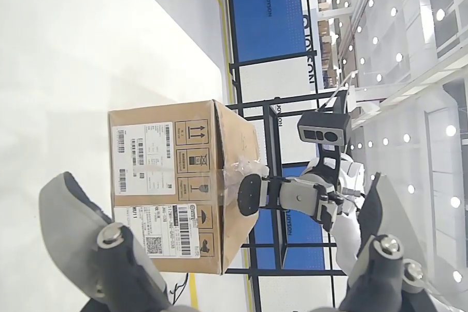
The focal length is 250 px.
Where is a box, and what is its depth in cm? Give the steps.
Location: (173, 155)
Endpoints: (182, 103), (189, 271)
Span in pixels = √((189 - 182)² + (271 - 103)²) = 168 px
Actual span ≈ 23.0 cm
Distance from the camera = focal length × actual span / span in pixels = 250 × 23.0 / 168 = 34.2 cm
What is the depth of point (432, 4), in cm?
392.9
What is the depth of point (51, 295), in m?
0.25
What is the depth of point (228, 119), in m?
0.38
